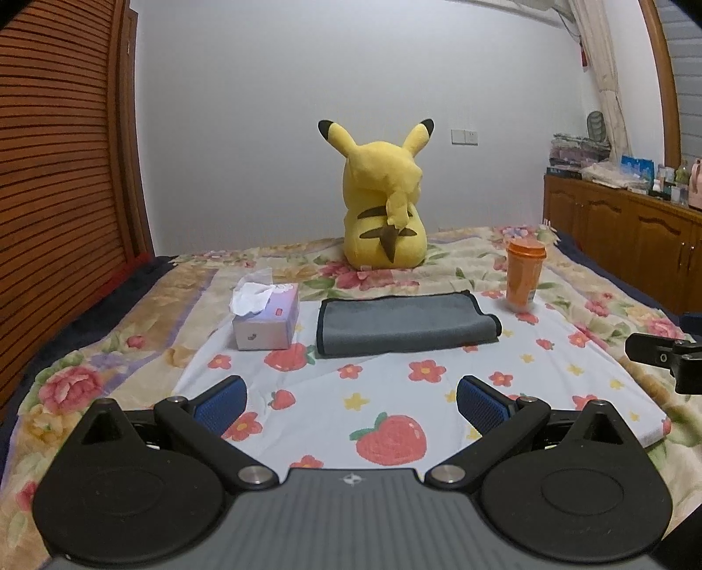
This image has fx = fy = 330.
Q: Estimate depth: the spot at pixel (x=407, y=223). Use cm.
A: Maybe 83.0cm.
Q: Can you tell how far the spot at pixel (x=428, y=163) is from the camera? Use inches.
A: 68.0in from the camera.
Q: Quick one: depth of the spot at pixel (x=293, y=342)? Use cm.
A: 53.3cm or so.
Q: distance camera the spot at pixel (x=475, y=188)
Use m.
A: It's roughly 1.799m from the lens.
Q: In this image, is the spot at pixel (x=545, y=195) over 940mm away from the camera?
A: yep
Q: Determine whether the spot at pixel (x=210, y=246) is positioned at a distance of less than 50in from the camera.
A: nope
